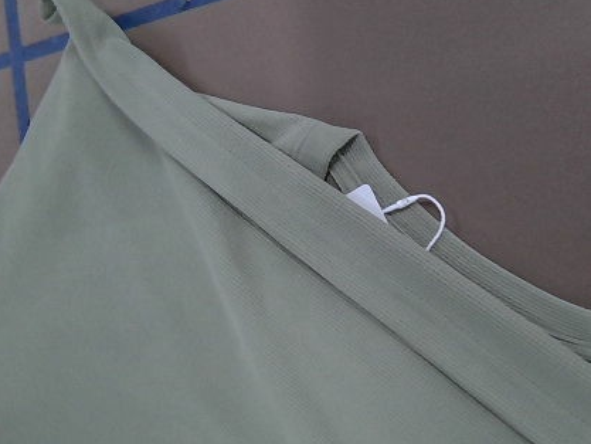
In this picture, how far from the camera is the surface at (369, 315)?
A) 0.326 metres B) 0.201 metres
A

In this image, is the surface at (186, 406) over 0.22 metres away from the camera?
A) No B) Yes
B

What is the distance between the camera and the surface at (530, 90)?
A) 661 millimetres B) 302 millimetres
B

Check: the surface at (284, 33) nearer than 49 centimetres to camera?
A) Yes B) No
A

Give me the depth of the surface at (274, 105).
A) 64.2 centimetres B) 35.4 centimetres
B

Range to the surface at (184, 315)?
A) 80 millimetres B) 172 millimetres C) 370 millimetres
C

